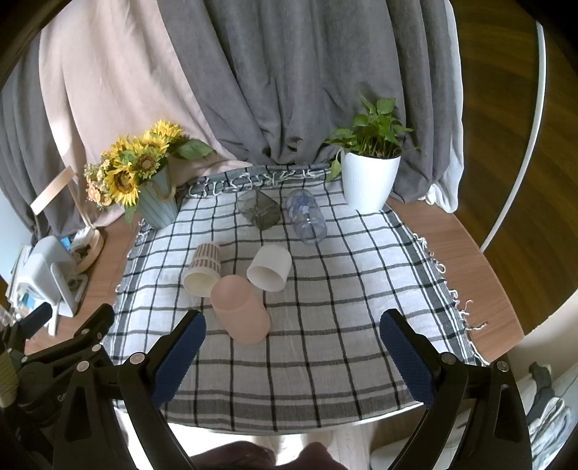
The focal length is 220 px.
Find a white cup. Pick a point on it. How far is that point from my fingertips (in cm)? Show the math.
Where the fingertips would meet: at (293, 309), depth ≈ 12.9 cm
White cup: at (270, 268), depth ≈ 35.5 cm
Forward = object depth − fingertip depth = 35.5 − 12.9 = 22.6 cm
Right of the fingertips ≈ -3.6 cm
Down from the fingertips ≈ -0.4 cm
Straight-line distance = √(forward² + right² + down²) = √(22.6² + (-3.6)² + (-0.4)²) = 22.9 cm
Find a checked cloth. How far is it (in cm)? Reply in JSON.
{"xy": [322, 367], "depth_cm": 29.8}
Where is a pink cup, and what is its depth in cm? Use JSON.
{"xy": [237, 306], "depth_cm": 26.6}
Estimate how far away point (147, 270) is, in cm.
44.8
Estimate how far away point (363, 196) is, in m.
0.497
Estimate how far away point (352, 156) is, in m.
0.427
